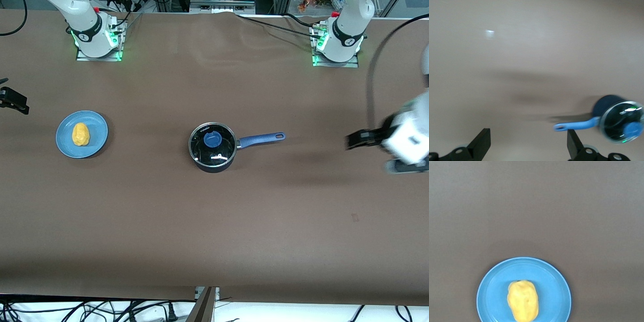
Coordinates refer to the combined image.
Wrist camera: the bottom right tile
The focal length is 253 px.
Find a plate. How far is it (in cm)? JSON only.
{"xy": [491, 306], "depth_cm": 54.5}
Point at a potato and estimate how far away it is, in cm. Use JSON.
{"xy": [523, 302], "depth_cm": 49.3}
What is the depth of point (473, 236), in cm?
52.1
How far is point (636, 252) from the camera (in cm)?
52.1
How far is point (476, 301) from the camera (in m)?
0.552
